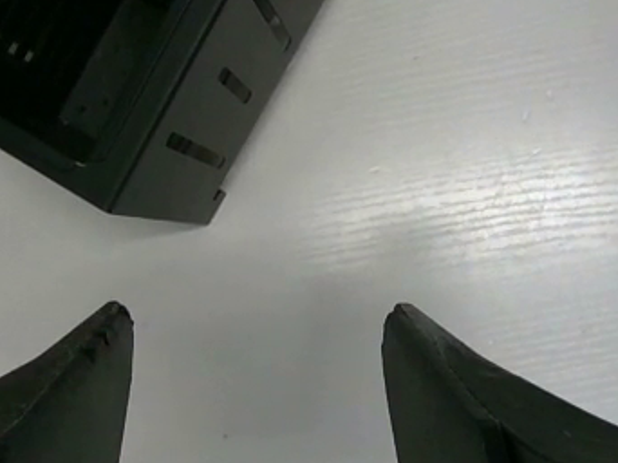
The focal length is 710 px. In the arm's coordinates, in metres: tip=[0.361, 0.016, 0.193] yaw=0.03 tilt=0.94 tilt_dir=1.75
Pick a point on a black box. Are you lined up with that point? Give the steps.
Black box: pixel (109, 35)
Where the gripper would land if lowered straight down: (341, 288)
Offset right in the image: about -0.111 m
Offset up in the image: about 0.126 m
Image right, in the arm's axes = (cos(yaw), sin(yaw)) = (cos(0.03), sin(0.03)) = (1.000, 0.030)
Image up, in the arm's axes = (-sin(yaw), cos(yaw)) = (-0.030, 1.000)
Move = offset right * image right + offset up * image up = -0.111 * (1.000, 0.030) + 0.126 * (-0.030, 1.000) = (-0.115, 0.123) m
New position = tip + move = (0.361, 0.016) + (-0.115, 0.123) = (0.246, 0.139) m
Distance to move = sqrt((-0.115)^2 + 0.123^2) = 0.168 m
Lined up (within 0.02 m)? 0.168 >= 0.02, so no
